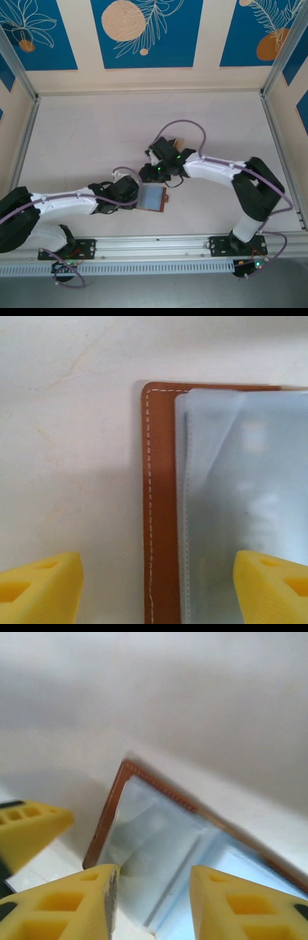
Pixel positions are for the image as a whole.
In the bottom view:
gap fingertips the plastic sleeves at [157, 844] (meters) = 0.073
